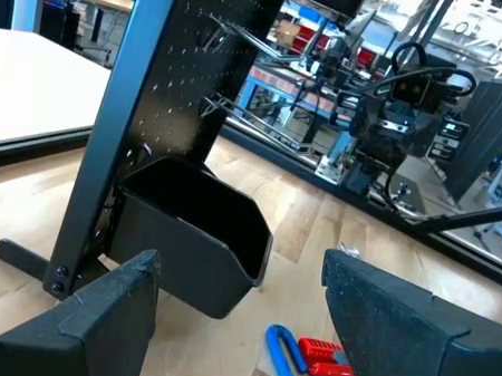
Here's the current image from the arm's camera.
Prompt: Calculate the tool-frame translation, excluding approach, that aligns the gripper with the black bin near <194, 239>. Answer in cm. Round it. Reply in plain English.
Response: To line the gripper up with the black bin near <194, 239> in its own frame, it should move 2 centimeters to the left and 4 centimeters down.

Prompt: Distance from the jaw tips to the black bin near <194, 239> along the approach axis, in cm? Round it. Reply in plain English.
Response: To be level with the black bin near <194, 239>, the gripper must still advance 11 centimeters.

